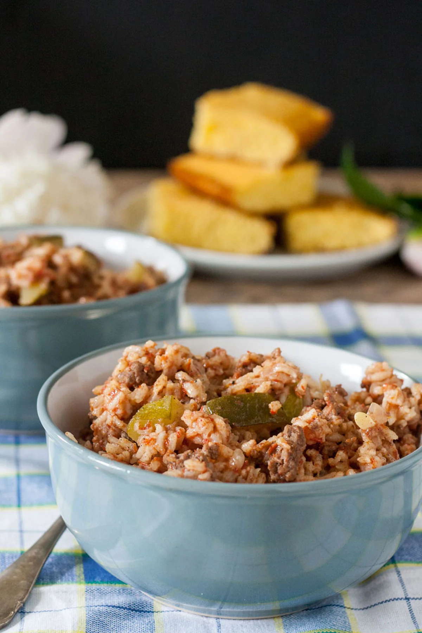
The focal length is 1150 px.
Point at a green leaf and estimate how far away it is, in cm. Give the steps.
Pixel: (362, 181)
Opposite edges: (341, 152), (386, 209)
Size in pixels = sqrt((386 - 341)**2 + (209 - 152)**2) = 73 px
Real size ~ 5.2 cm
Distance = focal length * real size / size in pixels = 1150 * 5.2 / 73 = 81.9 cm
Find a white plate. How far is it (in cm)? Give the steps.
Pixel: (270, 260)
Opposite edges: (114, 215), (390, 255)
Size in pixels = sqrt((390 - 114)**2 + (255 - 215)**2) = 279 px
Real size ~ 18.6 cm
Distance = focal length * real size / size in pixels = 1150 * 18.6 / 279 = 76.7 cm
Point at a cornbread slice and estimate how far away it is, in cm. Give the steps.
Pixel: (248, 182)
Opposite edges: (170, 171), (315, 190)
Size in pixels = sqrt((315 - 170)**2 + (190 - 171)**2) = 146 px
Real size ~ 10.3 cm
Distance = focal length * real size / size in pixels = 1150 * 10.3 / 146 = 81.1 cm
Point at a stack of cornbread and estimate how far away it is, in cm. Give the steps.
Pixel: (255, 180)
Opposite edges: (170, 161), (394, 223)
Size in pixels = sqrt((394 - 170)**2 + (223 - 161)**2) = 232 px
Real size ~ 16.4 cm
Distance = focal length * real size / size in pixels = 1150 * 16.4 / 232 = 81.3 cm
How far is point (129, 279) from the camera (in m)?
0.582
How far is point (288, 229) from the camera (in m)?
0.811
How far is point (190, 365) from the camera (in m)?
0.488
